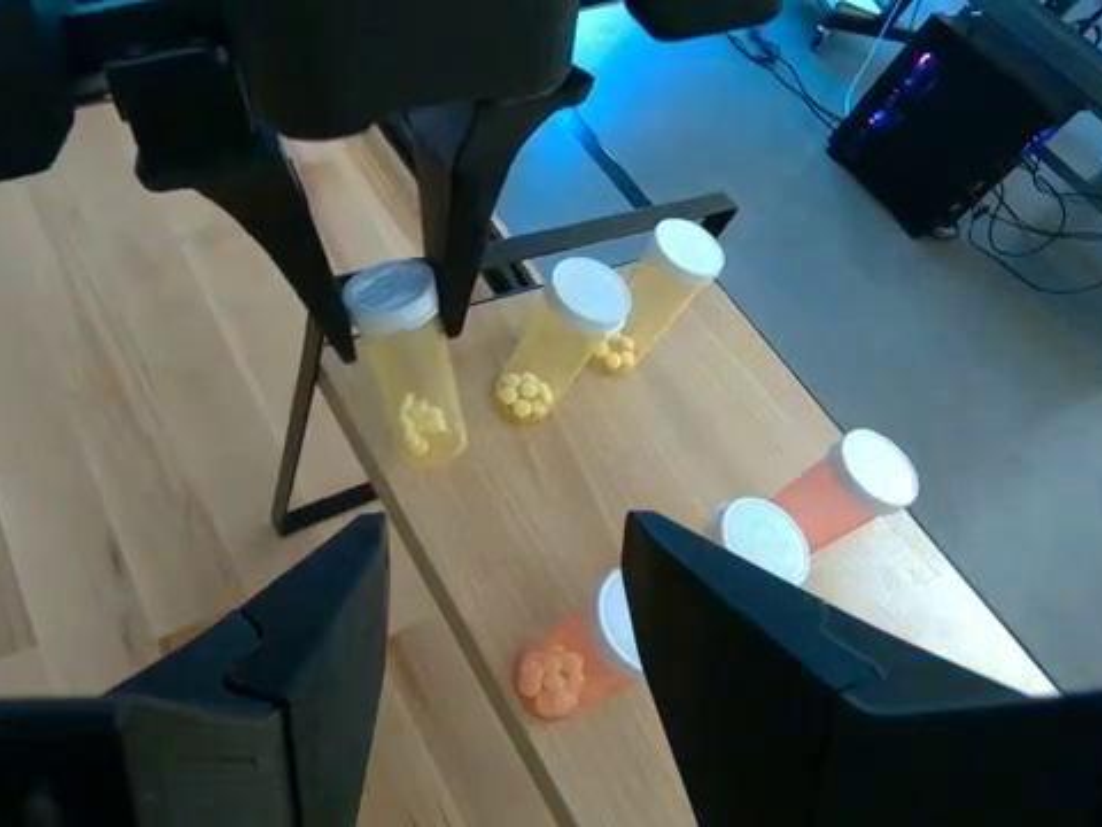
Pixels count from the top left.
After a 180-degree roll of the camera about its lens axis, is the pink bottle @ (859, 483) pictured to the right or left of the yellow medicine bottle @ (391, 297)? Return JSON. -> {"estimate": "left"}
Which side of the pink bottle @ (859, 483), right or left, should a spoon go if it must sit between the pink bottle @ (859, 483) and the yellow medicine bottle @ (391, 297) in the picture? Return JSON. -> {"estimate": "left"}
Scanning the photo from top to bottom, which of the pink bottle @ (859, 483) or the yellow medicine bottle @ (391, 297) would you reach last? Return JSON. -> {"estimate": "the pink bottle"}
